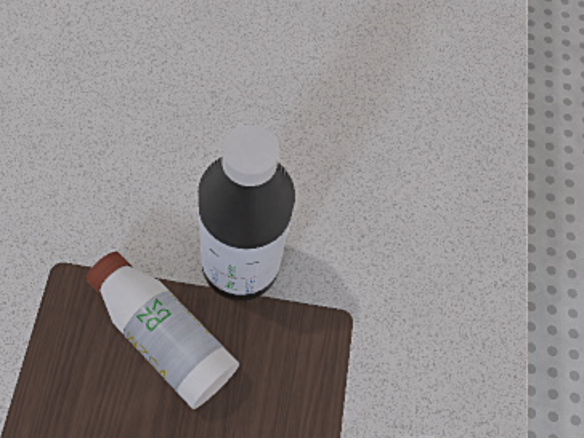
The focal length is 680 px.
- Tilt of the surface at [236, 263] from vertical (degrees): 0
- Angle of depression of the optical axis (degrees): 64
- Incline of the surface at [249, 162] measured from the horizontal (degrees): 0
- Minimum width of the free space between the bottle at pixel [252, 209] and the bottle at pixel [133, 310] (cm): 2.8
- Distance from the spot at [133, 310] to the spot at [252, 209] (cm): 12.3
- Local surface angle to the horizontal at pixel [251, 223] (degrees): 64
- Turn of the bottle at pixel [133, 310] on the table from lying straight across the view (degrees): 45
